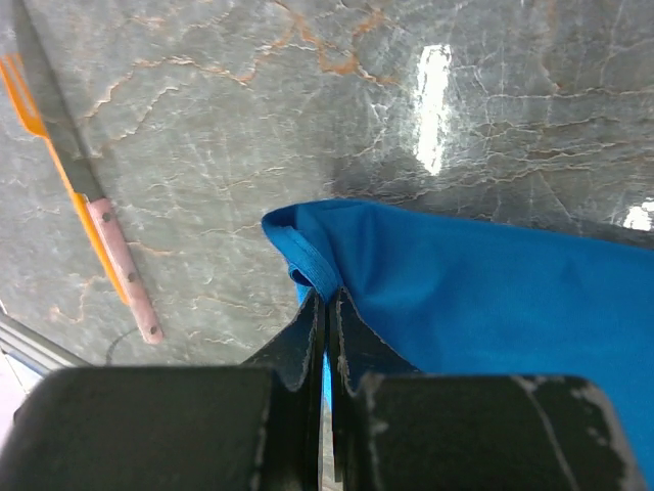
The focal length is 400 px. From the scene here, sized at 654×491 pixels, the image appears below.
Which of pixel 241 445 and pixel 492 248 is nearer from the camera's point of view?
pixel 241 445

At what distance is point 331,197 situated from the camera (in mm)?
176

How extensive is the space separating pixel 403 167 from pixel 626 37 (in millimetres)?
75

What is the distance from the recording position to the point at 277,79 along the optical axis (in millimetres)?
163

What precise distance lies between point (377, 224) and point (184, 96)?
11.4cm

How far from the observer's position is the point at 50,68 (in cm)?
23.4

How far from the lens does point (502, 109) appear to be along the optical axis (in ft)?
0.420

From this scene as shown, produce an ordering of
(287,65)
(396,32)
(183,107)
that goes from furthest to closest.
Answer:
(183,107), (287,65), (396,32)

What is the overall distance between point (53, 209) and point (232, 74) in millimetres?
226

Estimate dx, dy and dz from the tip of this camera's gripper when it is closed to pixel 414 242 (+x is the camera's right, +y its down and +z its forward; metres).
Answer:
(0.034, -0.020, 0.009)

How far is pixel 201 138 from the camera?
0.651 ft

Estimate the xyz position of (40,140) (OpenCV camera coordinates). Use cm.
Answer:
(-20.4, -7.4, 27.5)

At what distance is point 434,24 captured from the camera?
4.99 inches

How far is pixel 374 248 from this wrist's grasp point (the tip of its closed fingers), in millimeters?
30

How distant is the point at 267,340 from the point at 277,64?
0.156 meters

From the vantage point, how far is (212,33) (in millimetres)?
169

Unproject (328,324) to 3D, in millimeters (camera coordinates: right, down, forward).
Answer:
(-1, 21, 110)

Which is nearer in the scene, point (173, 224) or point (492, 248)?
point (492, 248)

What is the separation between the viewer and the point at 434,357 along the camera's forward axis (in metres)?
0.175

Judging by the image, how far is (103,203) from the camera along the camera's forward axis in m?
0.264

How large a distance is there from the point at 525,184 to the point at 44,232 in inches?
14.54

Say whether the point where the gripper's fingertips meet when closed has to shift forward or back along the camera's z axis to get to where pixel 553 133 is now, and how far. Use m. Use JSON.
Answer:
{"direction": "back", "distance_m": 0.026}

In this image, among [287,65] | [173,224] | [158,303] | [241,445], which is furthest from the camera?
[158,303]

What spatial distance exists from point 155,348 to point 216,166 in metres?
0.196

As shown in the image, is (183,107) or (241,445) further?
(183,107)

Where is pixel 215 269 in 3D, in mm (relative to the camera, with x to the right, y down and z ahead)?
(-71, 13, 240)

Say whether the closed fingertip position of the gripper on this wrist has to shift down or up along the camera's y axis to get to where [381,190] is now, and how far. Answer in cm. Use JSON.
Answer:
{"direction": "up", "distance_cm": 4.1}
